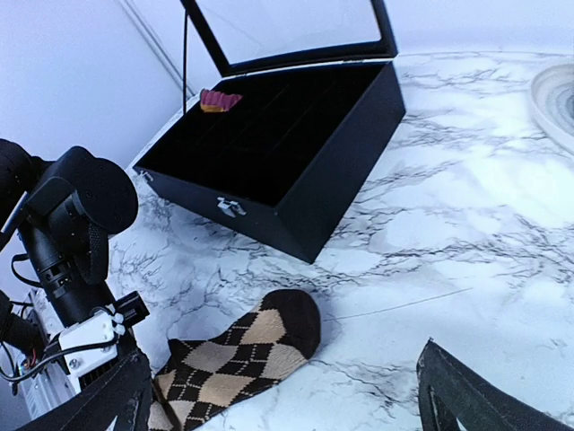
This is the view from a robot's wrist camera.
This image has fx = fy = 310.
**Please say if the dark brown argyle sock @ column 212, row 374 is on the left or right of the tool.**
left

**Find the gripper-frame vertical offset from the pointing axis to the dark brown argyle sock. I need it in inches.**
5.7 in down

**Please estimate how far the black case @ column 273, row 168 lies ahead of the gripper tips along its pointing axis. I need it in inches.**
roughly 11.5 in

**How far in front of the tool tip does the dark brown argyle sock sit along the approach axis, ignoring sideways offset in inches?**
roughly 3.7 in

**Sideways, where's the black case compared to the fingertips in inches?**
0.3 in to the left

